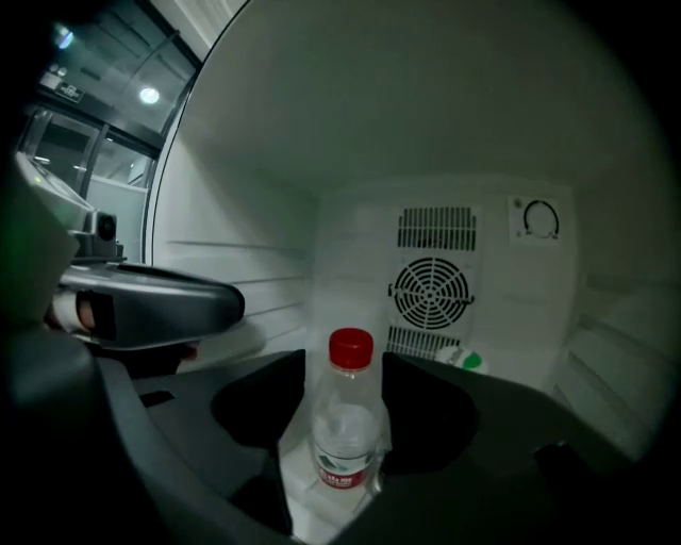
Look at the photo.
### What's the camera depth reading for the fan grille at pixel (433, 293)? Measure in inches.
6.2 inches

### What is the true 3D distance from point (326, 341) to point (379, 273)? Measure in inches.
5.7 inches

### how far is point (287, 170) from the fan grille at pixel (433, 293) in real life
Measure in inches.
8.7 inches

### Compare the depth of point (326, 341) and point (367, 300); which is closer to the camera?
point (367, 300)

